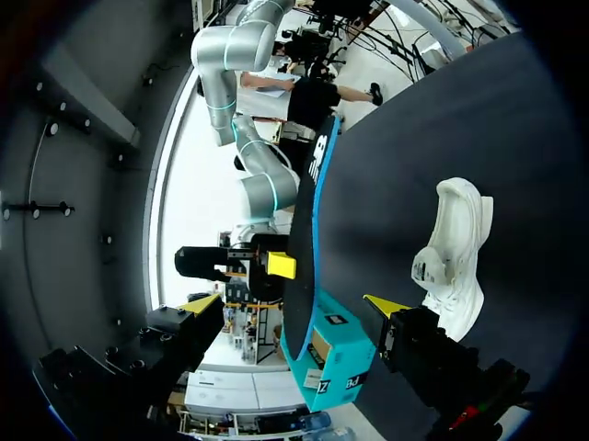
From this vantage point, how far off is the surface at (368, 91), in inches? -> 68.2 inches
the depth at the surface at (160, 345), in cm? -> 4.7 centimeters
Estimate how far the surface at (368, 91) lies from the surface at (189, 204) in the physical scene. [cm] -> 309.6 centimeters
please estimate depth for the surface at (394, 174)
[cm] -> 45.5 centimeters
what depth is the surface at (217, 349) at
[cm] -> 292.4 centimeters
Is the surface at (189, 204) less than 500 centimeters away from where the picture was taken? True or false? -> true
